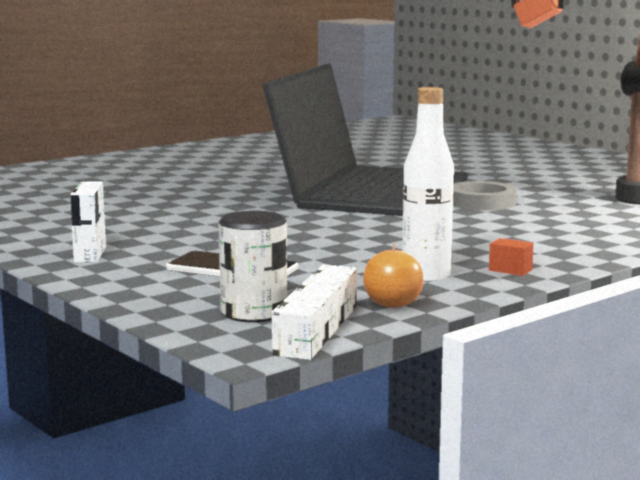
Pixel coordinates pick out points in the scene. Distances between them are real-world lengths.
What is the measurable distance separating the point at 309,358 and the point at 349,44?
327.8 centimetres

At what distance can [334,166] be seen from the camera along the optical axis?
194.9cm

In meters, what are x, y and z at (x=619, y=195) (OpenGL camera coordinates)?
(0.476, 0.071, -1.817)

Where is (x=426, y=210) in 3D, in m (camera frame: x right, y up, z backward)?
(0.128, 0.036, -1.379)

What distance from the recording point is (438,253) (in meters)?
1.40

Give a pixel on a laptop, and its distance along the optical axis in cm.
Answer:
(328, 149), 193.8 cm

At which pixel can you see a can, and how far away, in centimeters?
(252, 264), 122.6 centimeters

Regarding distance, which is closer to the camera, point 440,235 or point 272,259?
point 272,259

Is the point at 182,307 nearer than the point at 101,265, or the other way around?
the point at 182,307

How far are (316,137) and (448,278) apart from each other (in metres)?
0.56

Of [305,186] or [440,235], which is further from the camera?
[305,186]

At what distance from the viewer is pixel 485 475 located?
0.86m

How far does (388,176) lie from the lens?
1959 mm

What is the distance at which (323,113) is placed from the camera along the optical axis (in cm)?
194.7

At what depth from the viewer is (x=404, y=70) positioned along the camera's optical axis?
8.793 feet

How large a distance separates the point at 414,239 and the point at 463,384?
58.2 centimetres

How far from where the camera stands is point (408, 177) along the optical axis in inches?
54.46

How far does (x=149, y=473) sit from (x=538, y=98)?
1.24 m

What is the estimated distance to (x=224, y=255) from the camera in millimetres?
1239
